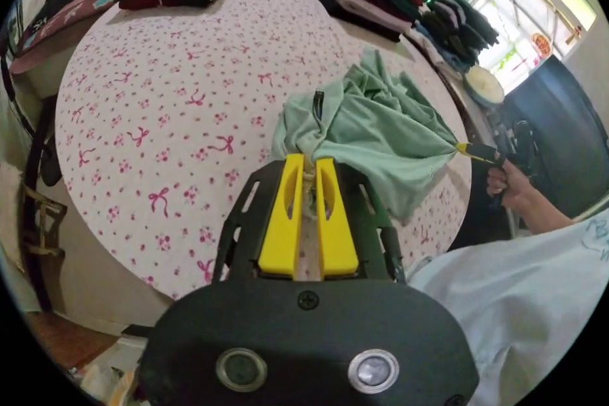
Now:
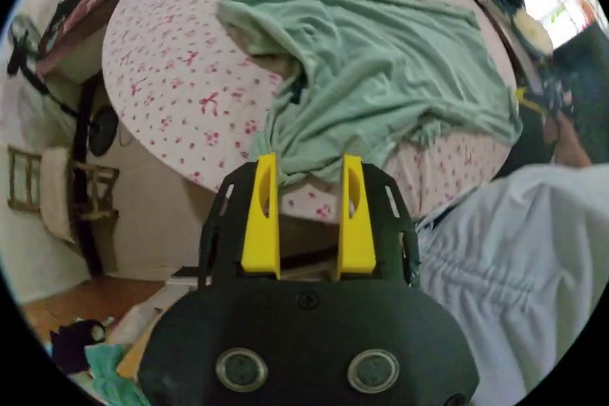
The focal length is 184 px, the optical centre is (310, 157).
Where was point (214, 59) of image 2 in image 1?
[166, 142]
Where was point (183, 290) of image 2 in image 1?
[135, 353]
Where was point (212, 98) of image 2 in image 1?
[162, 192]
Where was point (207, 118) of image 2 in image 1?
[157, 216]
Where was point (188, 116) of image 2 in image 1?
[136, 210]
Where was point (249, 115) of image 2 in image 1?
[202, 219]
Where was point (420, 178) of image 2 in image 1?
hidden
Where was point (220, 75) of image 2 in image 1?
[172, 165]
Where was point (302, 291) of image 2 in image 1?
on the gripper
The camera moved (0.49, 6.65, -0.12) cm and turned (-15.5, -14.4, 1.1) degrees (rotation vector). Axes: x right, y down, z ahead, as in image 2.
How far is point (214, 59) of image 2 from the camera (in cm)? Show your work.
Match in image 1: (166, 142)
Lens distortion: too large to triangulate
Depth ≈ 21.6 cm
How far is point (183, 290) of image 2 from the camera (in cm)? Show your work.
Match in image 1: (135, 353)
Lens distortion: too large to triangulate
Depth ≈ 52.7 cm
